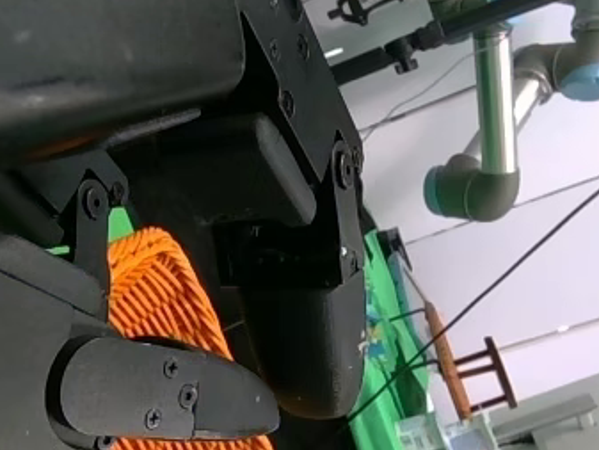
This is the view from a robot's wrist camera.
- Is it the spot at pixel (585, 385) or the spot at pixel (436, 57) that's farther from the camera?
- That would be the spot at pixel (436, 57).
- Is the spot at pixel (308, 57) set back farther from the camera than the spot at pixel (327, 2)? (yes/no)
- No.
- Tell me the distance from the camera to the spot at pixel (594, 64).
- Close to 1.49 meters.
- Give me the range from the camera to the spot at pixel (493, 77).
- About 1.33 meters from the camera.
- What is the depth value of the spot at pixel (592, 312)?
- Around 1.91 meters.
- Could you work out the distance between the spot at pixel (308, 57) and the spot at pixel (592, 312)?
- Around 1.96 meters, point to point.
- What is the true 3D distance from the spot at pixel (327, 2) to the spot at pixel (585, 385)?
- The distance is about 0.97 meters.
